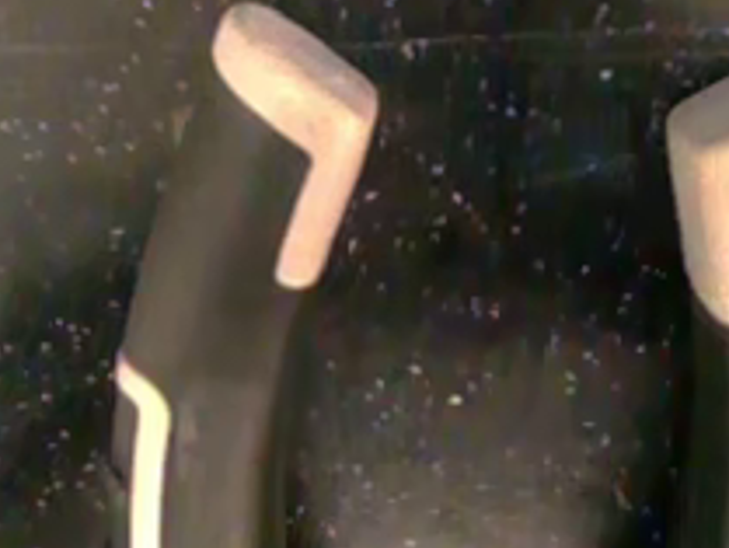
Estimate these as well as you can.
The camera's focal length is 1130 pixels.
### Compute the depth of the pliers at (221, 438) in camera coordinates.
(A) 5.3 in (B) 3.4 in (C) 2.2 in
B

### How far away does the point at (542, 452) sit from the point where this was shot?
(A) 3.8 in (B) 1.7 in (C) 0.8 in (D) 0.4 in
A

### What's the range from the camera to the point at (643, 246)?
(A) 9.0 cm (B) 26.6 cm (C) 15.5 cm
A

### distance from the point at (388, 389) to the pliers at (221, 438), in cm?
1.6 cm.

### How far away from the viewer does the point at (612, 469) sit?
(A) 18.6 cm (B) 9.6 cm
B

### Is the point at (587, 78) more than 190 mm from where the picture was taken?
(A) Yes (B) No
B

